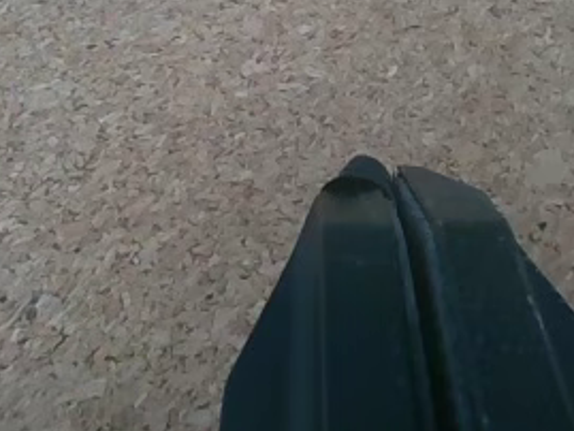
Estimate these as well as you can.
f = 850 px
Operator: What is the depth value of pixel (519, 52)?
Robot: 13.0cm
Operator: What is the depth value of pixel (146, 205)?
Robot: 11.4cm
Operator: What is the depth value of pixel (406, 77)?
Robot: 12.7cm
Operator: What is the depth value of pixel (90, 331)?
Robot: 10.3cm
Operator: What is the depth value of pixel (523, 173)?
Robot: 11.5cm
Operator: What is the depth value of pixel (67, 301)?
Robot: 10.5cm
